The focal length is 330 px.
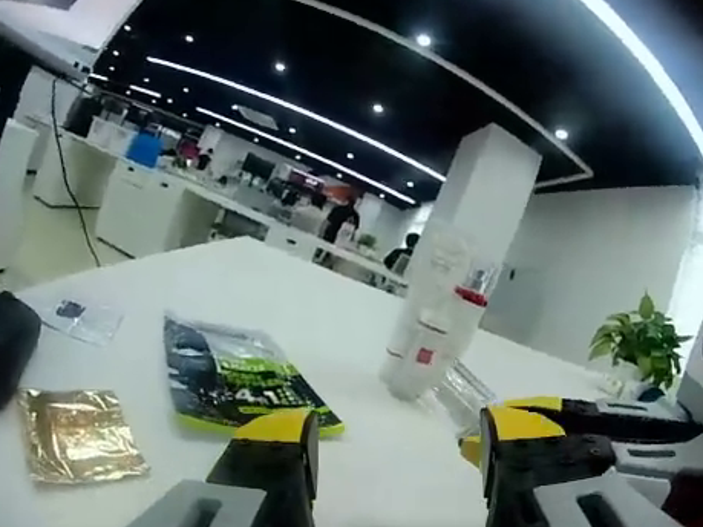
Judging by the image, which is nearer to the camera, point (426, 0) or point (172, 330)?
point (172, 330)

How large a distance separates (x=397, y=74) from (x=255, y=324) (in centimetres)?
334.4

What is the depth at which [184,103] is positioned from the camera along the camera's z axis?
4.709 metres

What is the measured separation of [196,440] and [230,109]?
5622 mm

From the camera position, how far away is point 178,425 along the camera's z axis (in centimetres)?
14.1

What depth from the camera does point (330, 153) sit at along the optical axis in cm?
476.2

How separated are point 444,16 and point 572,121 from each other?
4.718ft

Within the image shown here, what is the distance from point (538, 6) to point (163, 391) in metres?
2.434

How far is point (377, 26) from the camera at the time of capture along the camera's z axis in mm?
2227

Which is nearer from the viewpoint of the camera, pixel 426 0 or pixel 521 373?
pixel 521 373

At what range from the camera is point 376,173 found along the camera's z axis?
4.744m

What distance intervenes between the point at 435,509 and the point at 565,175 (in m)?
3.832

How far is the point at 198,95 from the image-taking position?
15.372 ft

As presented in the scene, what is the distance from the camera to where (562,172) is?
9.654 feet

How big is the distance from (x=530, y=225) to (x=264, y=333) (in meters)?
3.842

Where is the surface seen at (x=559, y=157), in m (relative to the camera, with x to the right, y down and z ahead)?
(2.154, -1.134, 2.756)

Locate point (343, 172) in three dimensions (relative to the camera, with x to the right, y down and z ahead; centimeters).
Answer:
(-13.4, -136.1, 474.0)

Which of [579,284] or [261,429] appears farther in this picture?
[579,284]

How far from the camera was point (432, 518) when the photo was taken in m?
0.137

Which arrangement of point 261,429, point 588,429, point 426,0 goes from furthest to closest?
1. point 426,0
2. point 588,429
3. point 261,429

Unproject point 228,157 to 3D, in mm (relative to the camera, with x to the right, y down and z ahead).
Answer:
(-2037, -1702, 4827)

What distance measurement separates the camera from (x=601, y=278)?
7.105 ft

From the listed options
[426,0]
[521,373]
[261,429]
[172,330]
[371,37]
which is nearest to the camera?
[261,429]
